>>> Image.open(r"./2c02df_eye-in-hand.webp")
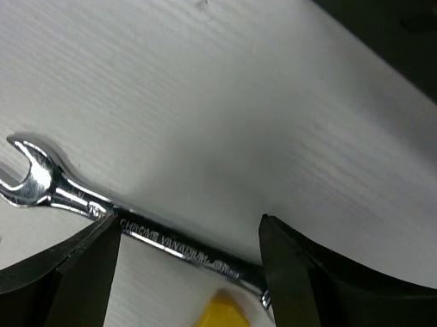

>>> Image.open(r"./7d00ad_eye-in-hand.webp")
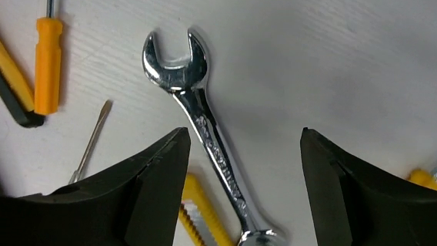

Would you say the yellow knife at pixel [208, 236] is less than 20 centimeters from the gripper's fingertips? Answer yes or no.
yes
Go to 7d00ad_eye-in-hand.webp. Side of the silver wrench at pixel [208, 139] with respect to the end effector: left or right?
left
